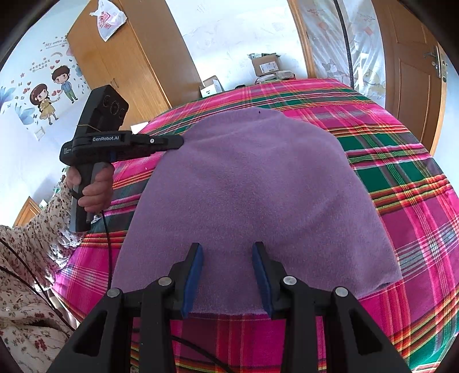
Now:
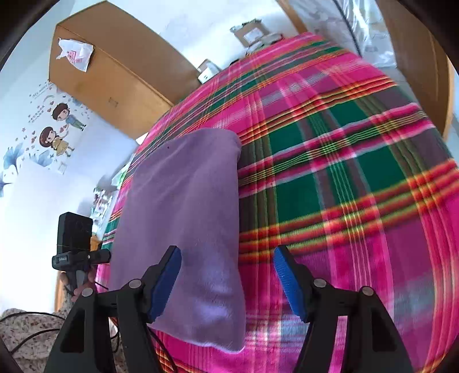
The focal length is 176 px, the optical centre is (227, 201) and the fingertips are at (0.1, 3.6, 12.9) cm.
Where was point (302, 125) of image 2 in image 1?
[359, 139]
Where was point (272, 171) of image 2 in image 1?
[350, 161]
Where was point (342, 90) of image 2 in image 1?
[378, 126]
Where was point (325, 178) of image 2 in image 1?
[386, 171]
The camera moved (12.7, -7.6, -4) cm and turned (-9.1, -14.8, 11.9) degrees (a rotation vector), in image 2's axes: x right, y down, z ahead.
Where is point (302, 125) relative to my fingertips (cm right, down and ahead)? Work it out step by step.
In image 1: (359, 139)
Lens distortion: too large to triangulate
Depth by eye ≈ 15.6 cm
Right of the camera ≈ 7.7 cm
Down from the camera ≈ -7.7 cm
Offset = (right, down, depth) − fingertips = (7.7, -7.7, 15.6) − (0.1, 3.6, 12.9) = (7.6, -11.3, 2.7) cm
Would the fingertips close on that exact spot? no
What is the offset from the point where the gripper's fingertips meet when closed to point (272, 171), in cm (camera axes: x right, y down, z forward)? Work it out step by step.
In image 1: (350, 161)
Lens distortion: too large to triangulate
Depth by eye ≈ 15.5 cm
Right of the camera = (x − centre x) × depth ÷ focal length = (272 − 227) × 15.5 ÷ 176 = 4.0 cm
Down from the camera = (y − centre y) × depth ÷ focal length = (171 − 201) × 15.5 ÷ 176 = -2.6 cm
Offset = (right, down, depth) − fingertips = (4.0, -2.6, 15.5) − (0.1, 3.6, 12.9) = (3.9, -6.2, 2.6) cm
Would the fingertips close on that exact spot? no
